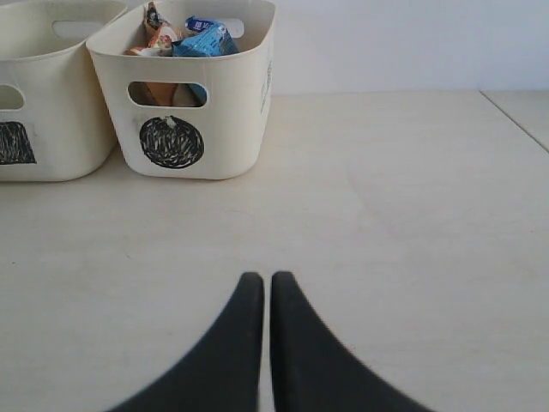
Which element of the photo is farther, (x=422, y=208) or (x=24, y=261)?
(x=422, y=208)

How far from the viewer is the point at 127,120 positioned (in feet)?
1.425

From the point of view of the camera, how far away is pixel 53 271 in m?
0.369

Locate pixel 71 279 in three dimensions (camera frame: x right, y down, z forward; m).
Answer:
(-0.170, 0.078, 0.361)

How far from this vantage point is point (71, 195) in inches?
18.12

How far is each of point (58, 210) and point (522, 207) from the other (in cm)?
47.4

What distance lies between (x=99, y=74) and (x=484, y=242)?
0.396 metres

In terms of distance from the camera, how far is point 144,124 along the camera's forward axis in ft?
1.419

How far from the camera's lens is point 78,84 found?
1.404ft

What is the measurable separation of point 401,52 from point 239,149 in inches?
13.13

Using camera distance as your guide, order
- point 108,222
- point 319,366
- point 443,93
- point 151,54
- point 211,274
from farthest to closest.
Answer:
point 443,93 > point 151,54 > point 108,222 > point 211,274 > point 319,366

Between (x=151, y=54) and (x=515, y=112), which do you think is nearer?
(x=151, y=54)

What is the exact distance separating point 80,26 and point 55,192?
27.1 centimetres

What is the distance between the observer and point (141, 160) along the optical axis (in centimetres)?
46.5

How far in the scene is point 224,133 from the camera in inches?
17.08

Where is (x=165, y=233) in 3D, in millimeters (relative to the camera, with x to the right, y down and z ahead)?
(-103, 44, 408)

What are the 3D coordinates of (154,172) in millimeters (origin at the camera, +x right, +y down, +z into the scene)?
(-132, -16, 474)

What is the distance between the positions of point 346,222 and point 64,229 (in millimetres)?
274

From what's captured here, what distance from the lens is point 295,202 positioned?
17.42 inches

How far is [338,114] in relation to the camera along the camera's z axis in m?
0.617

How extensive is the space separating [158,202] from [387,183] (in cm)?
25.0

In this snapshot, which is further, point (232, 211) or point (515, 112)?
point (515, 112)

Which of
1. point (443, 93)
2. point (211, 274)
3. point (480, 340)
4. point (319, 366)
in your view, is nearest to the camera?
point (319, 366)
